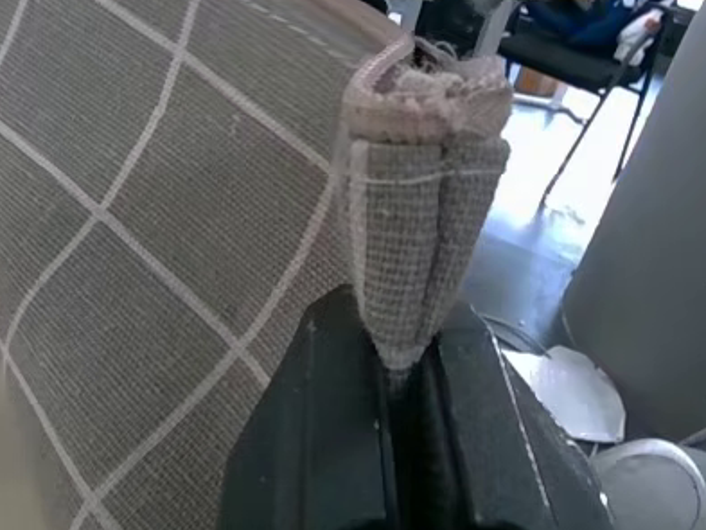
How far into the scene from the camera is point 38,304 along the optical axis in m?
0.143

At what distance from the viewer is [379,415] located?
2.51 inches

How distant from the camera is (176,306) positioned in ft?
0.400

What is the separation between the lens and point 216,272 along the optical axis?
11.7cm

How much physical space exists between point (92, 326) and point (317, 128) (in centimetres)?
6.2

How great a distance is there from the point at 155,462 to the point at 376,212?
0.218 ft

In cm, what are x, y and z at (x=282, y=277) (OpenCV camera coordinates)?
(-1.1, 0.2, 10.7)

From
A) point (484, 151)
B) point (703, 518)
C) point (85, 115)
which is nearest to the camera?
point (484, 151)

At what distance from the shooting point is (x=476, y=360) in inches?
2.70

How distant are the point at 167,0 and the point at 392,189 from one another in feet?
0.271

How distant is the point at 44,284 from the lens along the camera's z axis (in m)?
0.144

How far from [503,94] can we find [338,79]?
0.118 feet

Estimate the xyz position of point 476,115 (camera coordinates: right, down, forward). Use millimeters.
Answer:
(11, -14, 66)

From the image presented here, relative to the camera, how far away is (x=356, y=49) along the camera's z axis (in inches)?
3.84

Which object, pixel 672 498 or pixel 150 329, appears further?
pixel 672 498

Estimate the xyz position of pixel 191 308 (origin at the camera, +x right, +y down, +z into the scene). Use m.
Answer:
(-0.028, 0.007, 0.120)

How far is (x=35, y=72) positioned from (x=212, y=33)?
2.38 inches

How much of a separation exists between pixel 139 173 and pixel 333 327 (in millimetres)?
77

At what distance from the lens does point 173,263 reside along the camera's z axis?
125mm

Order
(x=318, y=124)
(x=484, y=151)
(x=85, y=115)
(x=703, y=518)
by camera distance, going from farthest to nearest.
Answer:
1. (x=703, y=518)
2. (x=85, y=115)
3. (x=318, y=124)
4. (x=484, y=151)

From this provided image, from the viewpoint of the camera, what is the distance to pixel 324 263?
0.331ft

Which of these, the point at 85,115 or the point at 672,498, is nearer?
the point at 85,115
